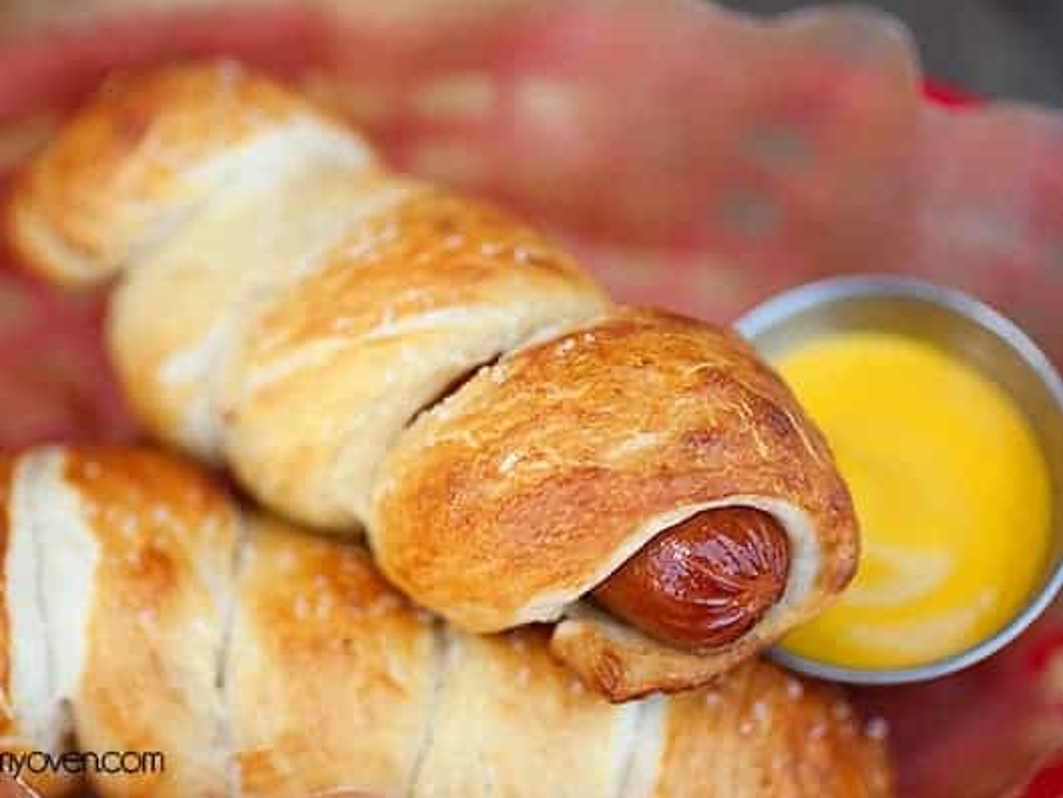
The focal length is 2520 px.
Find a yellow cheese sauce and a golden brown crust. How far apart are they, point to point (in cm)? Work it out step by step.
Yellow cheese sauce: at (923, 497), depth ≈ 36.9 cm
Golden brown crust: at (408, 348), depth ≈ 34.0 cm
Offset in the image plane ≈ 7.8 cm
Depth offset = 36.9 - 34.0 = 2.9 cm
Straight-line distance = sqrt(offset in the image plane^2 + depth offset^2) = sqrt(7.8^2 + 2.9^2) = 8.3 cm
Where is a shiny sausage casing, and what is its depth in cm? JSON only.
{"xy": [702, 579], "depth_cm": 31.9}
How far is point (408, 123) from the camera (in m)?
0.418
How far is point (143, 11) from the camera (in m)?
0.401
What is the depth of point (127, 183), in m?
0.371
